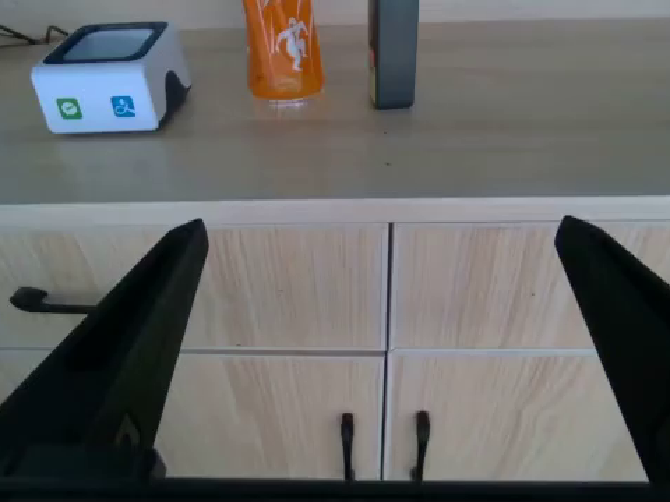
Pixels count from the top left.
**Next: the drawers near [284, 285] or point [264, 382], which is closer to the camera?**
The drawers near [284, 285].

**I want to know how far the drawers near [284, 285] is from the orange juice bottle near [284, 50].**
About 191 mm.

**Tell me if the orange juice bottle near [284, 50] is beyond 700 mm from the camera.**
No.

